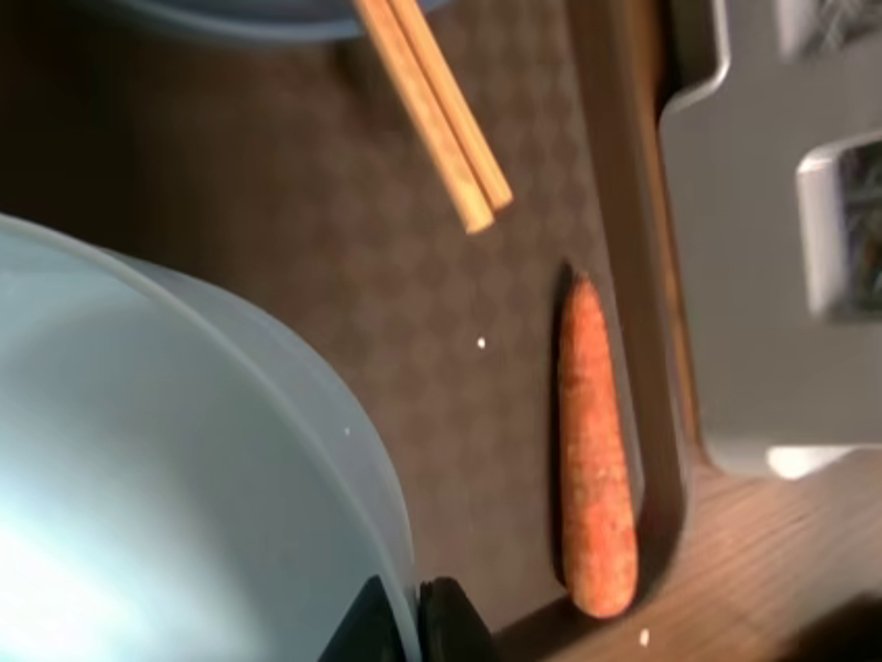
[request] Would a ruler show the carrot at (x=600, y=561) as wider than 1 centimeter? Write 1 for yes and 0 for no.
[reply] 1
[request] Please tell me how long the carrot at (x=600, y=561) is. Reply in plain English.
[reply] The true length of the carrot at (x=600, y=561), not its pixel size, is 12.4 centimeters.
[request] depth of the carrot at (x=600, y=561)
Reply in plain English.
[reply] Along the camera's viewing axis, the carrot at (x=600, y=561) is 25.0 centimeters out.
